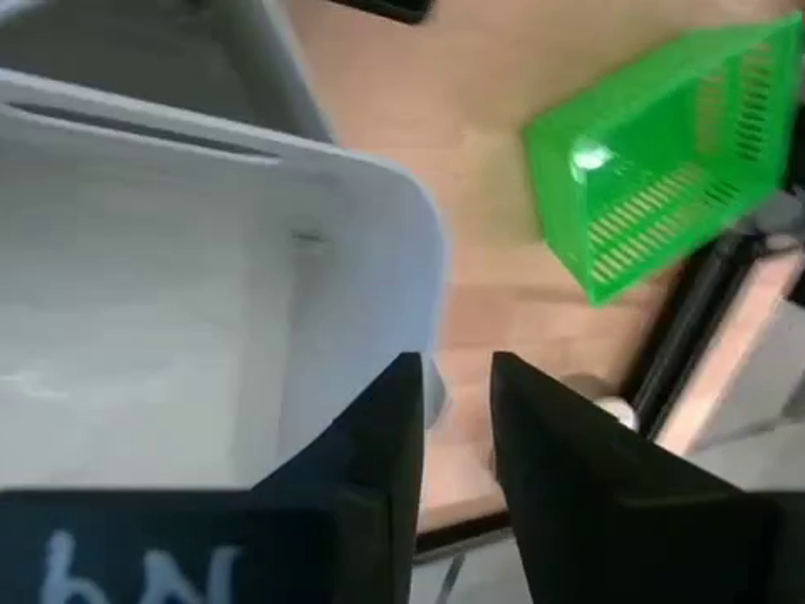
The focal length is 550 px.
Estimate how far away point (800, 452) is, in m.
3.239
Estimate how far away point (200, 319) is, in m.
0.267
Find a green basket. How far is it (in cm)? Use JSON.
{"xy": [658, 151], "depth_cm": 35.7}
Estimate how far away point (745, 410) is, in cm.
260.7
